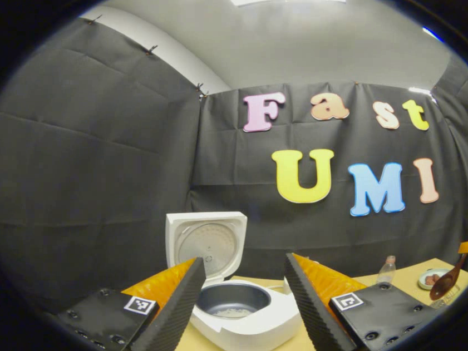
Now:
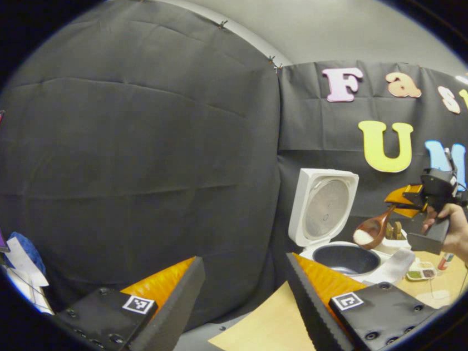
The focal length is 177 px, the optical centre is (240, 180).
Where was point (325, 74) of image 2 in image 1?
[246, 102]
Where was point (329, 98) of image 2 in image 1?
[245, 128]
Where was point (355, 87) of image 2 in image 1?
[274, 113]
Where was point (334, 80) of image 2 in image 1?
[254, 108]
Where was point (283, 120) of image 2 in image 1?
[198, 153]
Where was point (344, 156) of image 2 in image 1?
[256, 189]
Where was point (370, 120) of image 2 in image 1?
[285, 149]
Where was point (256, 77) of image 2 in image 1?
[174, 109]
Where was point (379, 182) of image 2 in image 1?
[296, 213]
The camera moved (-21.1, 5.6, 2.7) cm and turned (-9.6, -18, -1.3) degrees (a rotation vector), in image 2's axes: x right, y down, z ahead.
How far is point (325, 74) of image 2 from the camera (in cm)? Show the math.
In image 1: (246, 102)
Lens distortion: too large to triangulate
Depth by eye ≈ 96.3 cm
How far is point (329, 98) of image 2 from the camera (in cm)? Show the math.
In image 1: (245, 128)
Lens distortion: too large to triangulate
Depth by eye ≈ 95.8 cm
